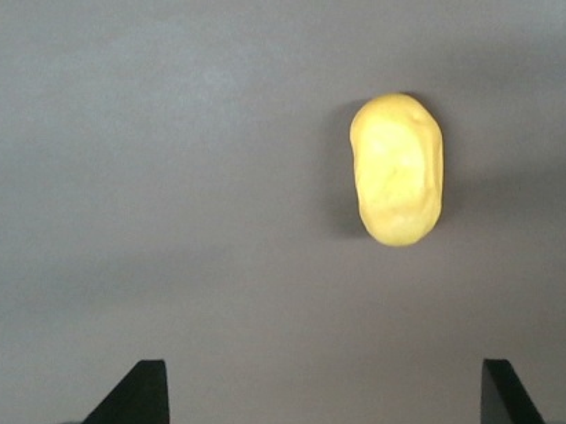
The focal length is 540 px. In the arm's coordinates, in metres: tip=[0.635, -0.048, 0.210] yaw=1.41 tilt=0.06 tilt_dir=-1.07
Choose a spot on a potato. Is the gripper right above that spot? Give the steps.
Potato: at (393, 132)
Where the gripper would land: (359, 246)
Gap right in the image ≈ 0.023 m
Gap up in the image ≈ 0.078 m
Image right, in the arm's axes = (cos(yaw), sin(yaw)) = (cos(1.41), sin(1.41)) = (0.160, 0.987)
Image up, in the arm's axes = (-sin(yaw), cos(yaw)) = (-0.987, 0.160)
Move = gap right × image right + gap up × image up = 0.023 × (0.160, 0.987) + 0.078 × (-0.987, 0.160) = (-0.073, 0.035) m
Goal = tip + move = (0.635, -0.048) + (-0.073, 0.035) = (0.562, -0.013) m
Distance to move = √((-0.073)² + 0.035²) = 0.081 m
Lined up (within 0.02 m)? 0.081 ≥ 0.02, so no
